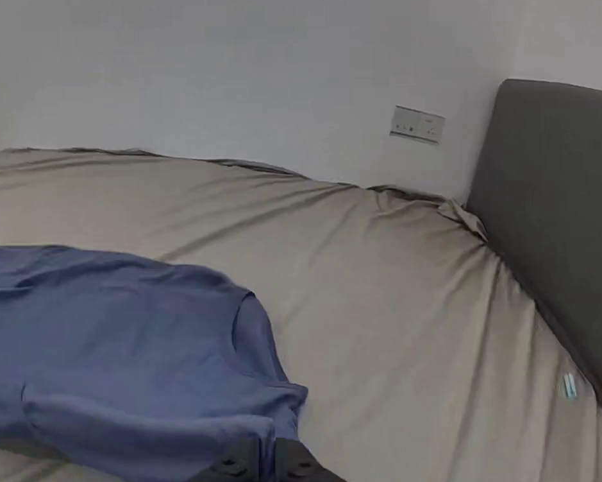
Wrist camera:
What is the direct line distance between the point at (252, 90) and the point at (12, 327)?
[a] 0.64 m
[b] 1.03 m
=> b
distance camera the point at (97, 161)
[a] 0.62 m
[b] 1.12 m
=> b
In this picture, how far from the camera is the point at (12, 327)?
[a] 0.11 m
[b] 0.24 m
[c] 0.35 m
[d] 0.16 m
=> c
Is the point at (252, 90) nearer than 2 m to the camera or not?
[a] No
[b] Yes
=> b
